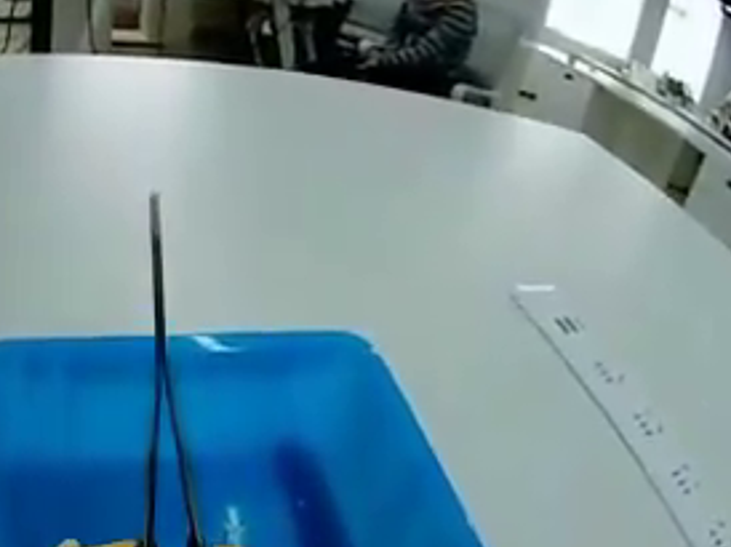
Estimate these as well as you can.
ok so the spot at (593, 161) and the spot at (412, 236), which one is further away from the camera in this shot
spot at (593, 161)

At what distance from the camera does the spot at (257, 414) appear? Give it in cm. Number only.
17.9

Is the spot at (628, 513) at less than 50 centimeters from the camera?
yes

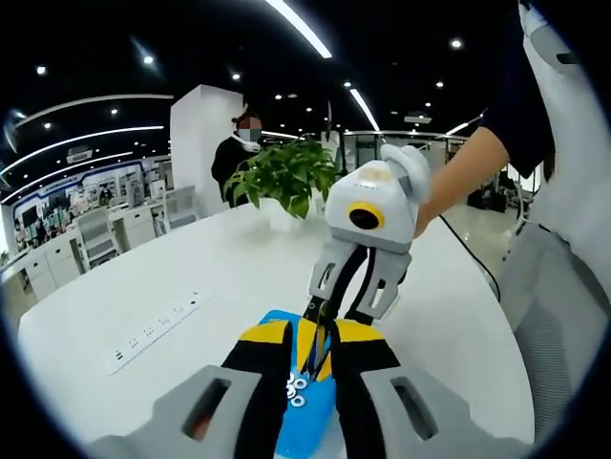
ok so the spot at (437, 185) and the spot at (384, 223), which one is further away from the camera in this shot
spot at (437, 185)

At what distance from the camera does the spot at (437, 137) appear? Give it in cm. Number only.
464.8

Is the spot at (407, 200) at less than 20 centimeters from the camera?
yes

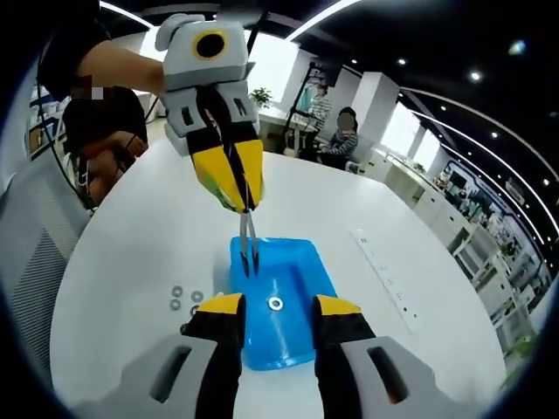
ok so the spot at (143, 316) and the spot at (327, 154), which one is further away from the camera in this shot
spot at (327, 154)

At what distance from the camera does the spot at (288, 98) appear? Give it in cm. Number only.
364.1

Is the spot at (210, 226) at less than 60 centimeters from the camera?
yes

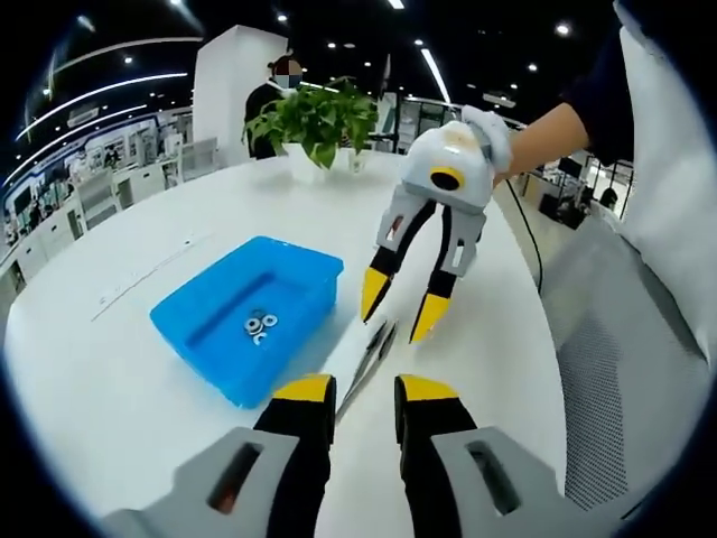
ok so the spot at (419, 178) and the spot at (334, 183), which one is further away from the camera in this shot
spot at (334, 183)

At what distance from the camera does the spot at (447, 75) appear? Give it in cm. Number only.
360.3

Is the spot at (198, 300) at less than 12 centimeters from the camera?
no

